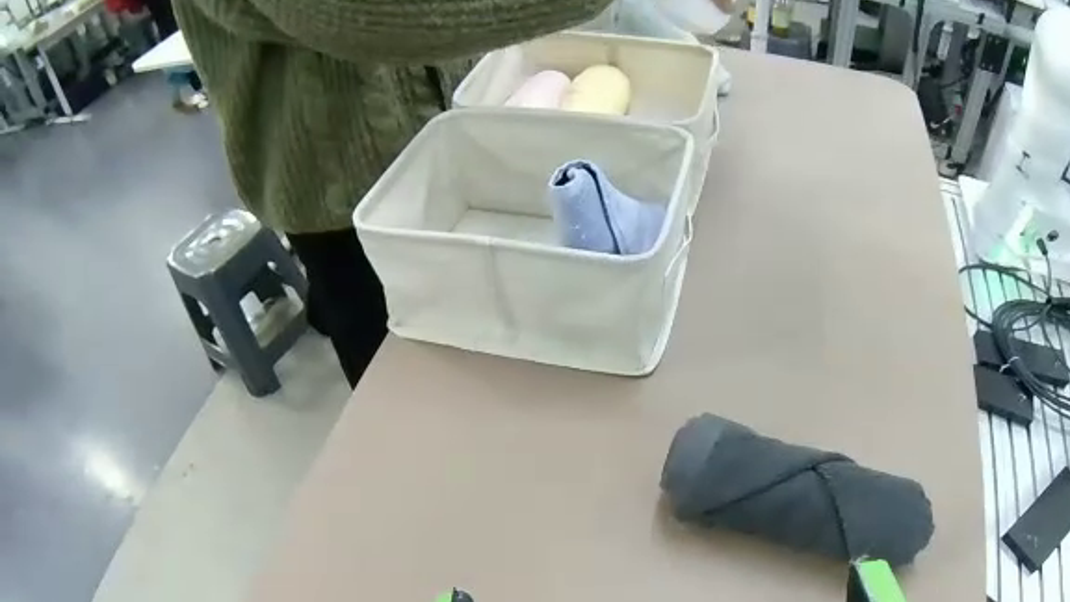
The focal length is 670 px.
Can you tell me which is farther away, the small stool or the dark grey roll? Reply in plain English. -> In this photo, of the small stool and the dark grey roll, the more distant one is the small stool.
